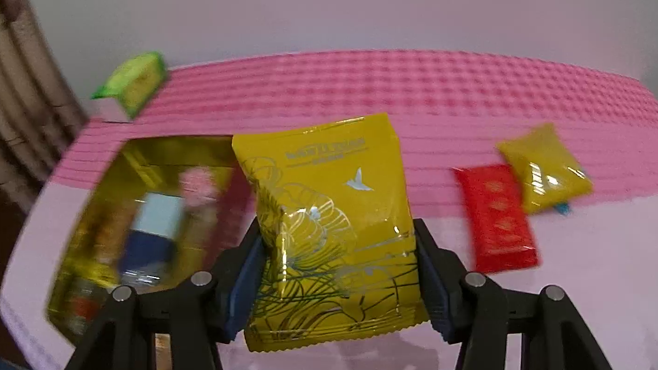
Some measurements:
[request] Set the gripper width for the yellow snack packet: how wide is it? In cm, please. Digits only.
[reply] 5.3
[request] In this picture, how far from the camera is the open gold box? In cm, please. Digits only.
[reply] 22.0
